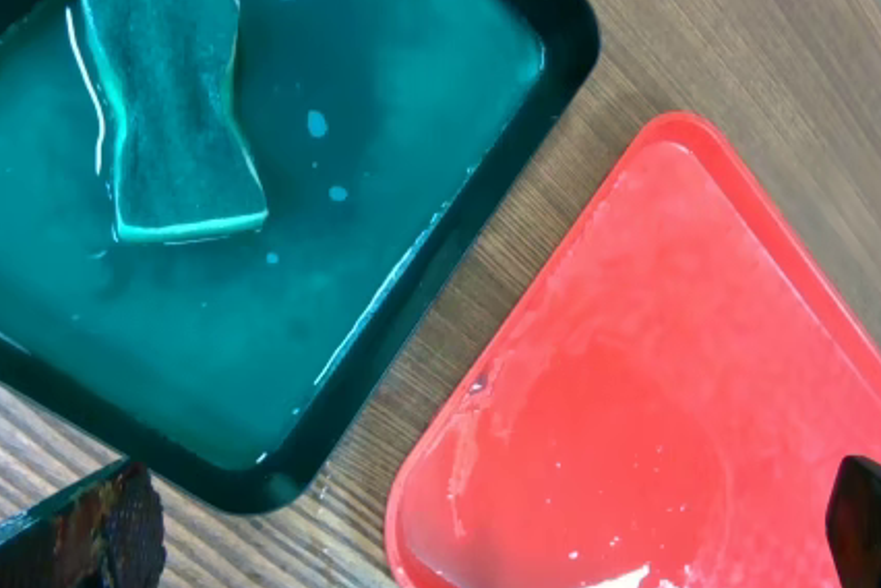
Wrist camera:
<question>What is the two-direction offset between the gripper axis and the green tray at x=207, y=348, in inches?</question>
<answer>4.5 inches to the left / 3.1 inches down.</answer>
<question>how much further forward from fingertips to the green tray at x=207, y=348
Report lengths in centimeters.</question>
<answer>15.2 centimeters.</answer>
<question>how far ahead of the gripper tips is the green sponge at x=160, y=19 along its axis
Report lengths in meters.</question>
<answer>0.179 meters.</answer>
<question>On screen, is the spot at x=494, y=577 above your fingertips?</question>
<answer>No.</answer>
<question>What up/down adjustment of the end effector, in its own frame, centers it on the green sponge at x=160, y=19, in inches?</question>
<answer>1.7 inches up.</answer>
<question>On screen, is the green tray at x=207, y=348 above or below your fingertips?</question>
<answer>Above.</answer>
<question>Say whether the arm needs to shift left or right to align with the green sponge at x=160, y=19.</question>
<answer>Left.</answer>
